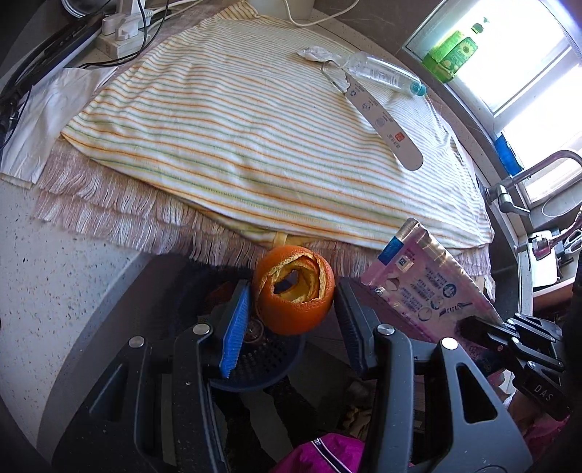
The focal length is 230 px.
how far the striped cloth @ (231, 123) from the dark perforated basket @ (263, 362)
Report lengths in inches.

18.4 inches

Measure the width of the hollow orange peel @ (295, 311) from the image. Report lengths in inches.

1.6 inches

If I'm looking through this camera, how far away is the dark perforated basket @ (263, 362), in inches?

17.4 inches

Depth to the hollow orange peel @ (295, 311), please. Report lengths in inches.

4.1 inches

